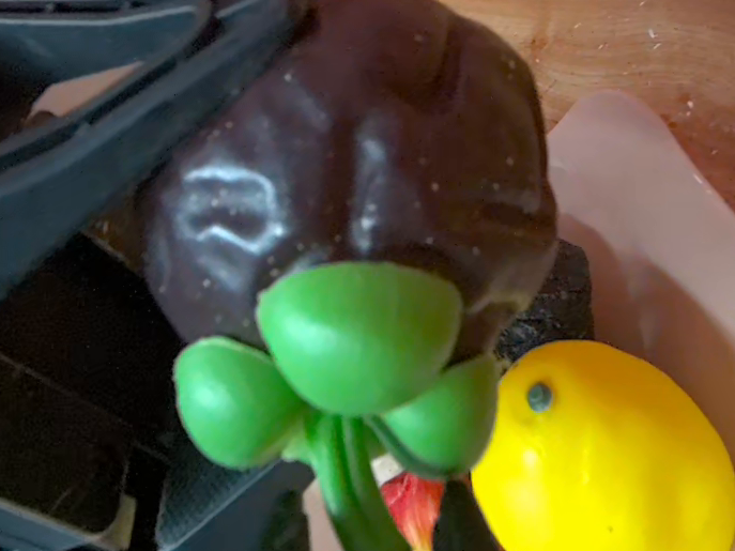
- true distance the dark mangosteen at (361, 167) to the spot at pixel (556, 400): 12.8 cm.
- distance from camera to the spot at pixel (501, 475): 20.6 cm.
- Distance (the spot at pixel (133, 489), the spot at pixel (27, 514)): 2.3 cm.
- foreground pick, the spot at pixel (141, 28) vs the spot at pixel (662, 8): The spot at pixel (141, 28).
